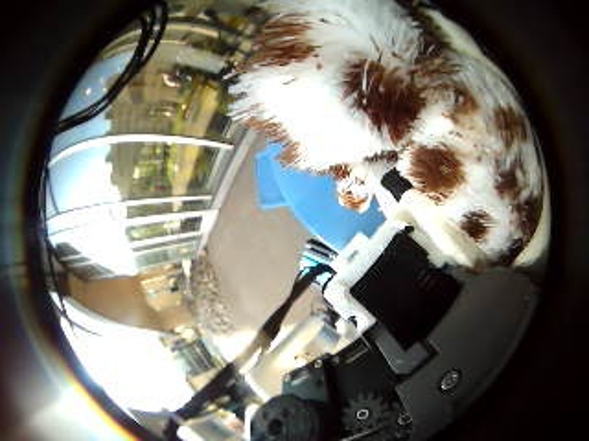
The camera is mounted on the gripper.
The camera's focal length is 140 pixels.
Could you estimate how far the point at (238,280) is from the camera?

2.46 metres.

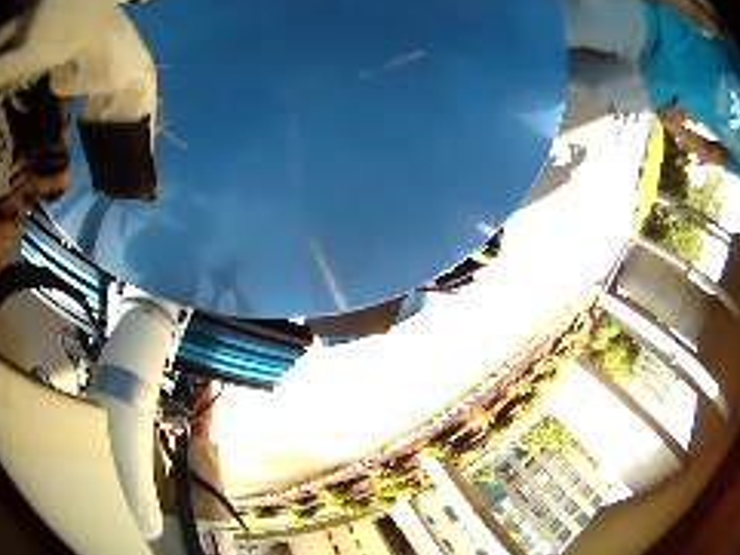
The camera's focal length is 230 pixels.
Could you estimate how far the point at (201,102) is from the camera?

0.15 metres.

